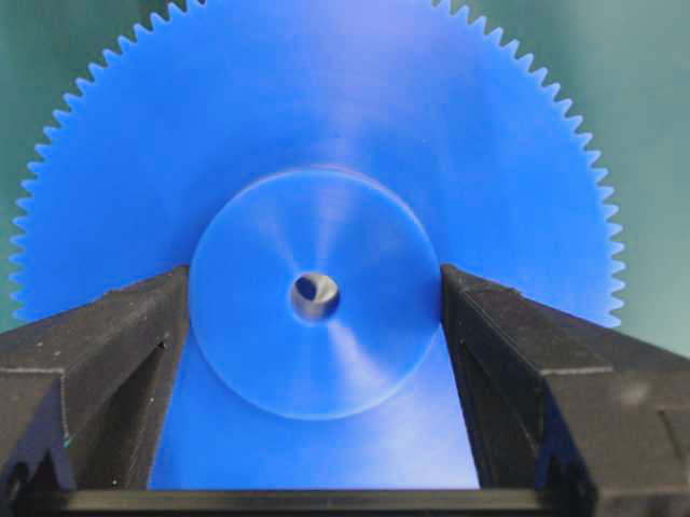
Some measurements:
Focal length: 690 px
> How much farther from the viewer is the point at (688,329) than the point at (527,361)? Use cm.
Roughly 15.9 cm
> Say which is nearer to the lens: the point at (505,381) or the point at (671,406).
The point at (671,406)
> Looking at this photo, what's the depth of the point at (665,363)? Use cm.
Roughly 9.8 cm
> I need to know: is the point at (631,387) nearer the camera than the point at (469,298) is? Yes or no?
Yes
